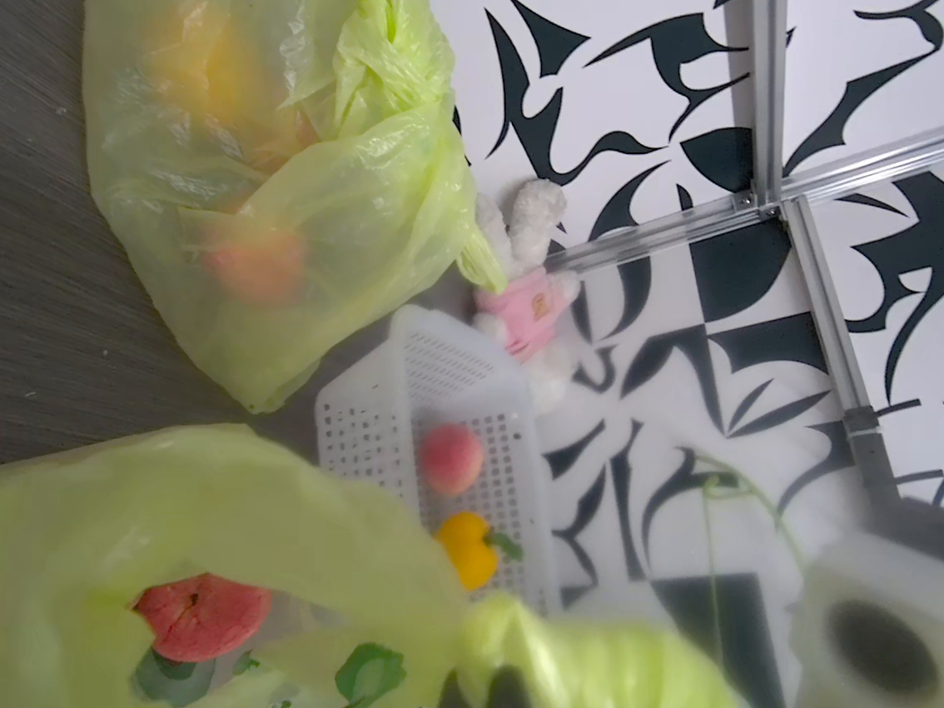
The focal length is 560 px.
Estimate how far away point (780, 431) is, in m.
0.744
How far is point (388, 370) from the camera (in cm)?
36.0
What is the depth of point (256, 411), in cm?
35.3
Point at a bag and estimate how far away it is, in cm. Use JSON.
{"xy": [284, 185], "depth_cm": 30.8}
